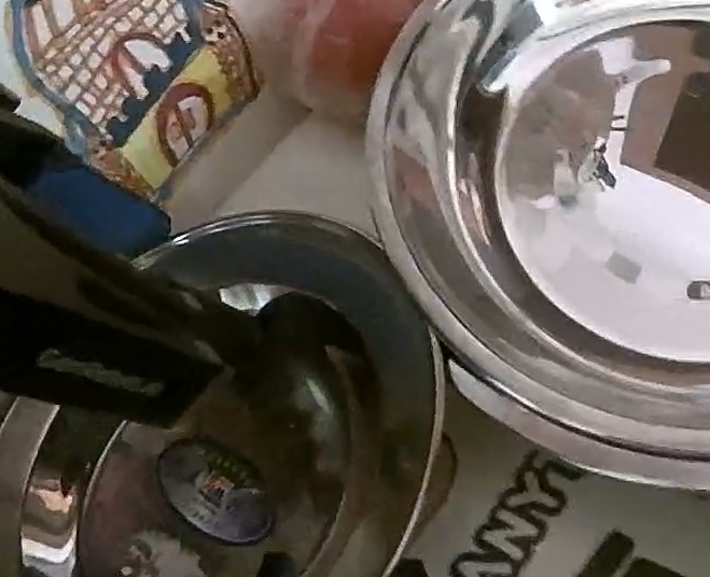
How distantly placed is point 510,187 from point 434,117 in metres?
0.028

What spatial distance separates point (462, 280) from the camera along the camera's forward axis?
19.0cm

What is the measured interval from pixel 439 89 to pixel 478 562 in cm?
12.4

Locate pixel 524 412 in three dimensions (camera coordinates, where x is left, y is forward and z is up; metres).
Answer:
(-0.036, 0.165, -0.026)

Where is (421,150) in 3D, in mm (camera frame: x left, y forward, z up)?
(-17, 208, 37)

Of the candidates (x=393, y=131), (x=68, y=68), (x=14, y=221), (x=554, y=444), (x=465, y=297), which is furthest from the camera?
(x=68, y=68)

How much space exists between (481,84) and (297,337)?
8.7 centimetres

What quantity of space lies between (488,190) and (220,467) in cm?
10.0

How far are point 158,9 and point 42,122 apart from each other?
0.060 metres

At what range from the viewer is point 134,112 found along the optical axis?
26.9 centimetres

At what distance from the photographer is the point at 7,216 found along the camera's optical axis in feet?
0.450

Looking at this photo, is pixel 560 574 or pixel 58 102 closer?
pixel 560 574

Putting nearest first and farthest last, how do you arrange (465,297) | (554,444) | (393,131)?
(554,444), (465,297), (393,131)

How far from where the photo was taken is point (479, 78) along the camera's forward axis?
218 millimetres

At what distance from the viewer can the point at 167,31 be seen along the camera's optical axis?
0.273 metres

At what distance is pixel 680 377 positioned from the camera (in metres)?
0.173

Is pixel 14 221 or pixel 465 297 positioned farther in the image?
pixel 465 297

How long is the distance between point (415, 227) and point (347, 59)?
90mm

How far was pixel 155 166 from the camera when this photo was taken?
28.1 centimetres

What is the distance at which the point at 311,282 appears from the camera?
0.686 ft

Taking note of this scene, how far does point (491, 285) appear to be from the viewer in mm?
193

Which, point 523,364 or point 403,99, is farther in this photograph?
point 403,99

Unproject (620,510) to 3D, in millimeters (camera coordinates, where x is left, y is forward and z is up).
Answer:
(-61, 169, -49)
